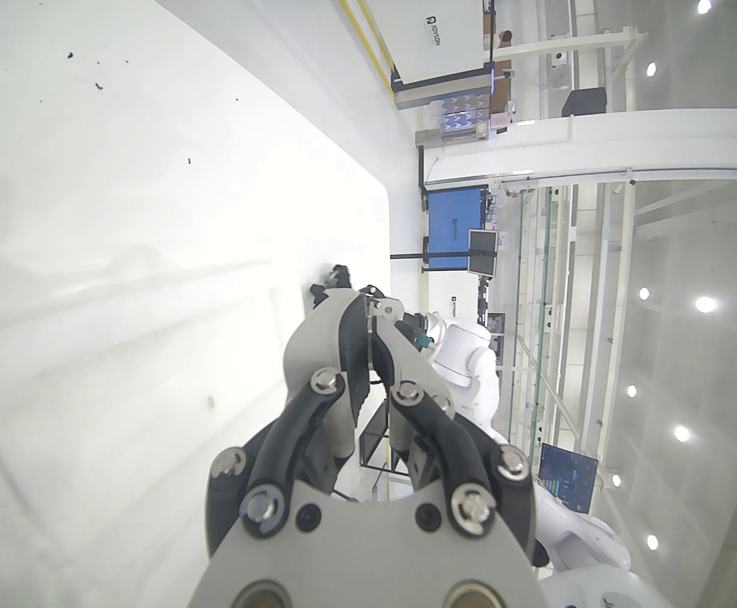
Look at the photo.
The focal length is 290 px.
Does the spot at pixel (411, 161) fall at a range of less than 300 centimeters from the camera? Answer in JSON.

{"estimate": false}

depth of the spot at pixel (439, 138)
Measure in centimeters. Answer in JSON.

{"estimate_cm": 417.5}

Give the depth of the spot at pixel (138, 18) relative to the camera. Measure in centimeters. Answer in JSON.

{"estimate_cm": 19.5}

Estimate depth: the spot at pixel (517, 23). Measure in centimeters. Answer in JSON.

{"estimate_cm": 494.8}

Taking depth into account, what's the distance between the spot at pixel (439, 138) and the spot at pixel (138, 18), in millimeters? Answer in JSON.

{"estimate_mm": 4699}

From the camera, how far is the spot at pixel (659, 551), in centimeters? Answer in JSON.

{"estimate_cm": 376.7}

